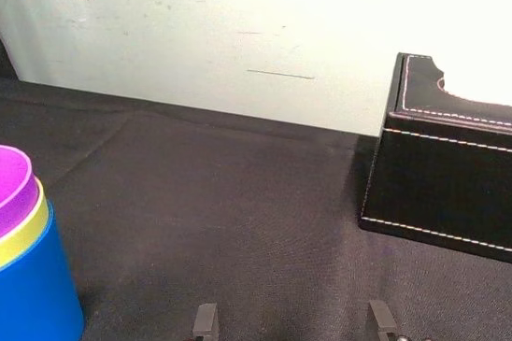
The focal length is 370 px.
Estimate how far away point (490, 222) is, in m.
0.24
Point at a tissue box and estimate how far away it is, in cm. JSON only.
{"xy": [467, 174], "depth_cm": 22.6}
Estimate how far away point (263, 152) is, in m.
0.36
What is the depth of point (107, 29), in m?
0.70
